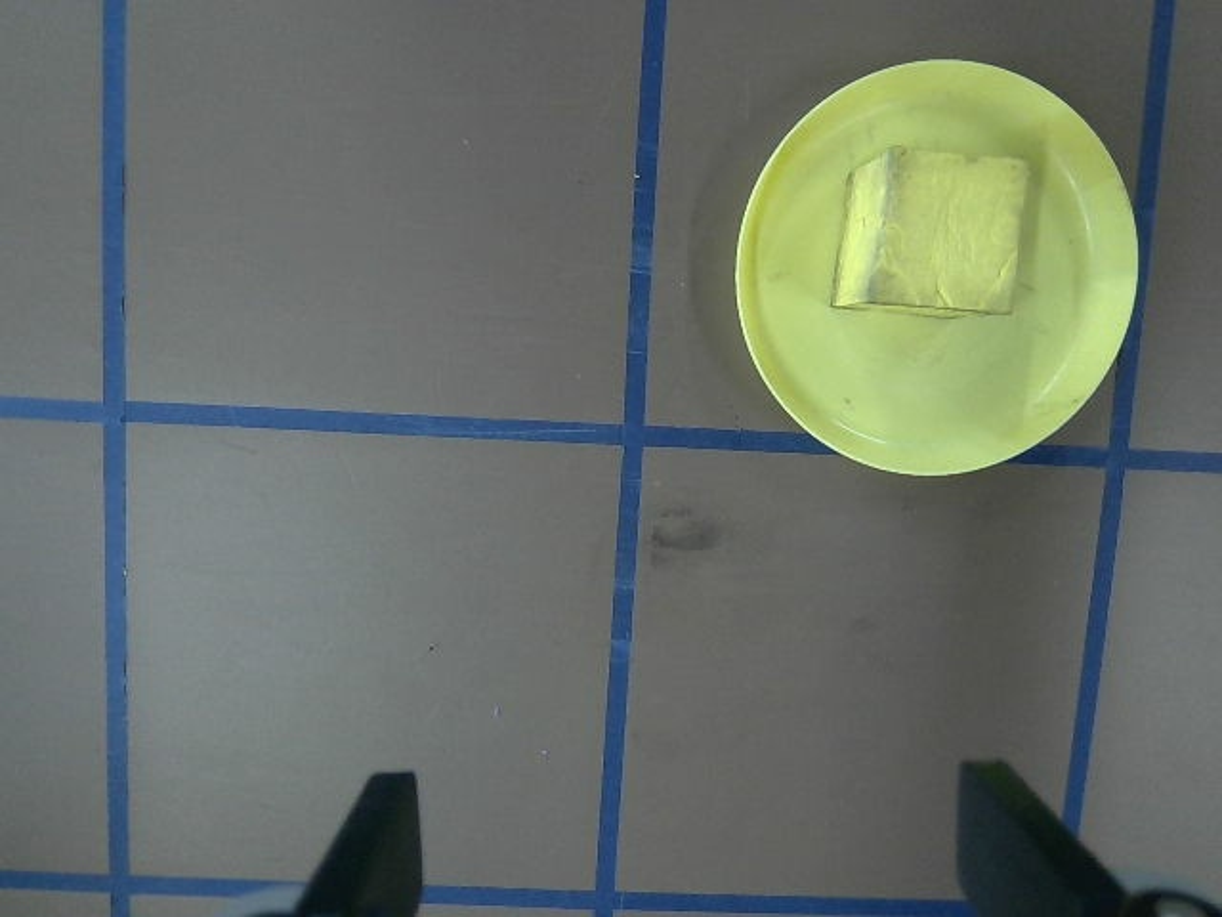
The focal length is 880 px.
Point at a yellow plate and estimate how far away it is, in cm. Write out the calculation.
Position in the image: (905, 392)
Opposite edges: (937, 62), (937, 474)
Size in the image = 474 - 62 = 412 px
True size ≈ 18.5 cm
Depth = focal length · true size / size in the image = 880 · 18.5 / 412 = 39.5 cm
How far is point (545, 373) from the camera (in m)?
0.417
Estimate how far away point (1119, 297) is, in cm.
40.8
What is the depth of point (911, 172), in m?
0.353
